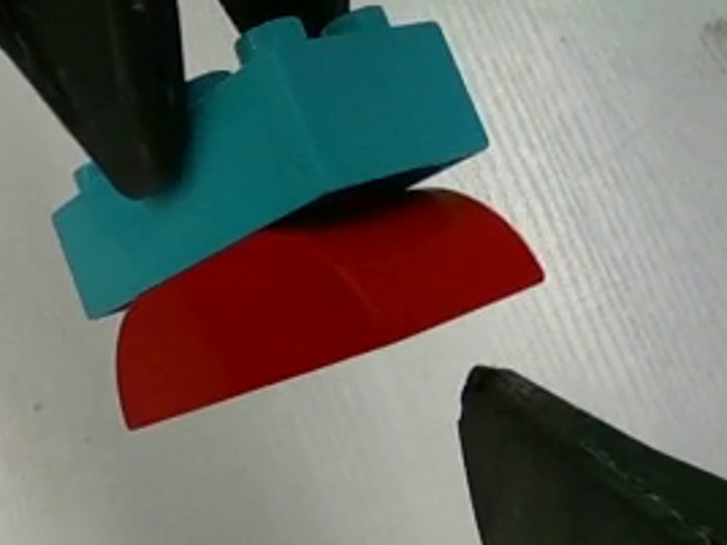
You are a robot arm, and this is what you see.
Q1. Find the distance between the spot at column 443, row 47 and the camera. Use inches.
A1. 5.7 in

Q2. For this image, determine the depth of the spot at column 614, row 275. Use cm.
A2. 33.6 cm

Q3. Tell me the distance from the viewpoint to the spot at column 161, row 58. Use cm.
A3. 13.0 cm

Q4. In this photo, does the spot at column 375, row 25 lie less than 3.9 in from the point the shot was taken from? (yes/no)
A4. no

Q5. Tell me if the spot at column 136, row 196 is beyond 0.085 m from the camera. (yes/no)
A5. yes

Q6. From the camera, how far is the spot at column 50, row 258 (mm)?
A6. 349 mm

